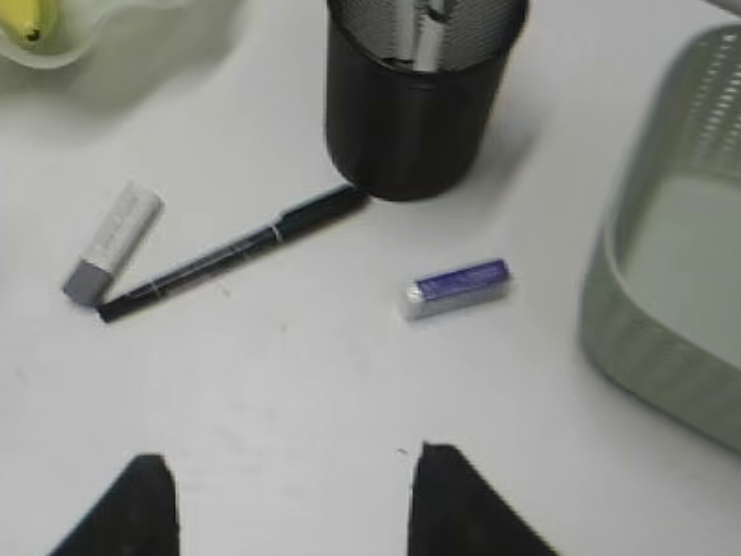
distance camera the pen at (232,250)
(in meters) Roughly is fine.
0.42 m.
Does the pen at (232,250) appear on the left or right relative to the tool tip?
Left.
